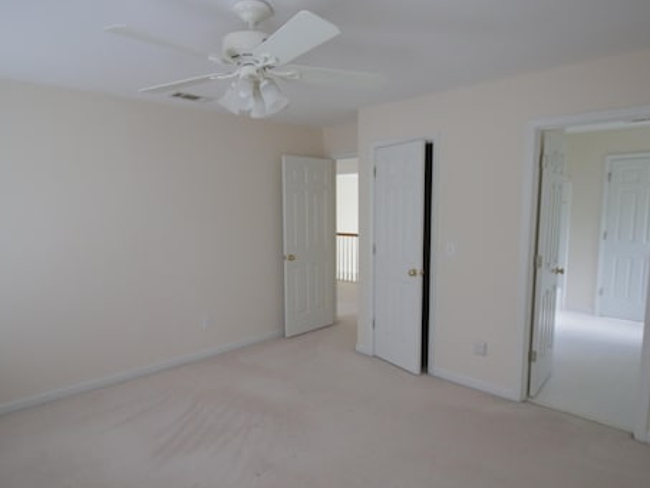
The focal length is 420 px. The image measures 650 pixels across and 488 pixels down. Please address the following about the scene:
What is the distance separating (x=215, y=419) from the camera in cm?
293

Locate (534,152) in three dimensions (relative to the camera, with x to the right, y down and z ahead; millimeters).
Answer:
(1484, -642, 3096)

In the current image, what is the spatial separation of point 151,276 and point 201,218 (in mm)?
719

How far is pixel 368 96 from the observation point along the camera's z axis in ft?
11.9

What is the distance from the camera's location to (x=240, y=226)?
437 centimetres

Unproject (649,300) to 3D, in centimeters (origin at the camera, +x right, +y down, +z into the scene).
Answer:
(199, 35, 268)

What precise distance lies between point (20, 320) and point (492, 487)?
130 inches

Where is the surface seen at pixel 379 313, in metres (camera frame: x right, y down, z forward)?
(0.52, 0.68, 4.10)

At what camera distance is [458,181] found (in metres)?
3.50

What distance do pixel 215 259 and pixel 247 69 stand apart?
2.64m

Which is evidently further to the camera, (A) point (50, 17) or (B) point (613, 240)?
(B) point (613, 240)

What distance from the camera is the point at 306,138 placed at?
4.99m

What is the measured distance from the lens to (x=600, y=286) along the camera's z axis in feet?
18.5

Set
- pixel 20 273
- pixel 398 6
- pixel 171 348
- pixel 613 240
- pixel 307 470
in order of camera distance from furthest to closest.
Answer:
pixel 613 240
pixel 171 348
pixel 20 273
pixel 307 470
pixel 398 6

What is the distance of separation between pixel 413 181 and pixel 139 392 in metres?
2.87

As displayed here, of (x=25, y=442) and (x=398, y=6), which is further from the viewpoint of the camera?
(x=25, y=442)

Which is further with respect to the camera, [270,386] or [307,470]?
[270,386]

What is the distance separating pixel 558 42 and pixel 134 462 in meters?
3.43

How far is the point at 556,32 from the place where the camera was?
2.33m

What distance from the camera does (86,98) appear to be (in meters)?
3.26

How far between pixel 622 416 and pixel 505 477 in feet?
4.20

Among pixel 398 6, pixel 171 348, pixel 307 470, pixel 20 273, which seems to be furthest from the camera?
pixel 171 348

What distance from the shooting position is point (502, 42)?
2454mm
